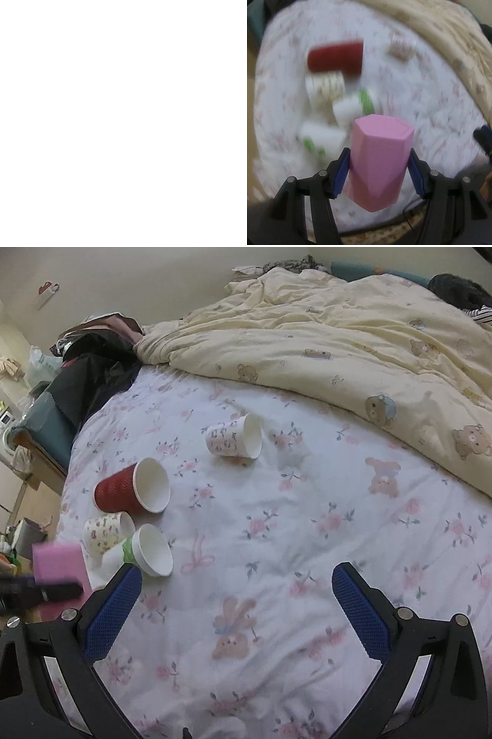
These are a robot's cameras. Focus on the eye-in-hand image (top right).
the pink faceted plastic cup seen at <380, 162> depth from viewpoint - 9 centimeters
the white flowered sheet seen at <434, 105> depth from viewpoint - 30 centimeters
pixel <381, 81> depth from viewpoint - 28 centimeters
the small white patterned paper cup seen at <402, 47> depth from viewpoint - 26 centimeters
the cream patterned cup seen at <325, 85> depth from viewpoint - 19 centimeters
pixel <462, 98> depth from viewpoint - 32 centimeters
